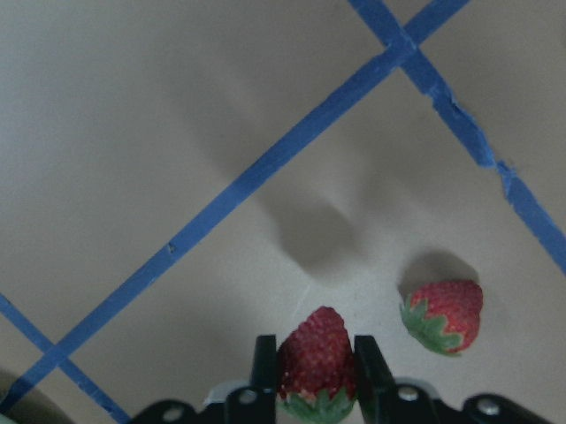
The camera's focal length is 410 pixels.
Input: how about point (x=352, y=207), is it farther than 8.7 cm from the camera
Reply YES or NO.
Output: YES.
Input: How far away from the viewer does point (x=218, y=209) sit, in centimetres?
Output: 19.2 cm.
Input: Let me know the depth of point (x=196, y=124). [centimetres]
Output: 18.3 cm.
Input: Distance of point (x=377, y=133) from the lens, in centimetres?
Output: 17.4 cm.
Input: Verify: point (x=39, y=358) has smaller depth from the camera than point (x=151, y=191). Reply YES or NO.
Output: NO.
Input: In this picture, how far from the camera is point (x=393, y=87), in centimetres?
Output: 16.8 cm.
